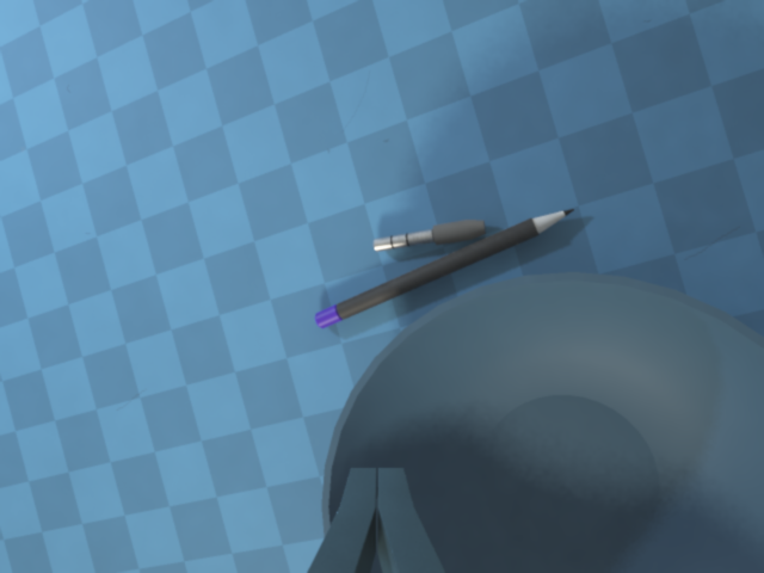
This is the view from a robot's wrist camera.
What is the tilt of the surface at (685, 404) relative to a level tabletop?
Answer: around 34°
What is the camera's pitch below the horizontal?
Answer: around 73°
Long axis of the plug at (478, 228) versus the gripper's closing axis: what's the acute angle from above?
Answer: around 9°
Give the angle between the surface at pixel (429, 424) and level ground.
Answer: around 39°
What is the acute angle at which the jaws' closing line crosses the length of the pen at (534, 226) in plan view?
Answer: around 24°
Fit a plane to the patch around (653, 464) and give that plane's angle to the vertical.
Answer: around 87°
